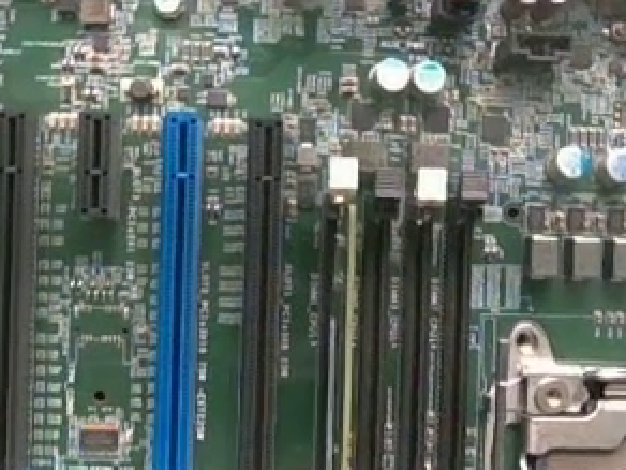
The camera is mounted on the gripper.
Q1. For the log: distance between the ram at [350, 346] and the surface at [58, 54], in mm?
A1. 103 millimetres

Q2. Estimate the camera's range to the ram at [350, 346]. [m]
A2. 0.211 metres

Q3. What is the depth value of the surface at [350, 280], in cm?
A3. 19.4 centimetres

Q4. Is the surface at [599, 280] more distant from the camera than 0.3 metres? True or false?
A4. false

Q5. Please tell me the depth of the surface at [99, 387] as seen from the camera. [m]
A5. 0.210 metres

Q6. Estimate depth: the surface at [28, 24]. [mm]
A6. 208 millimetres

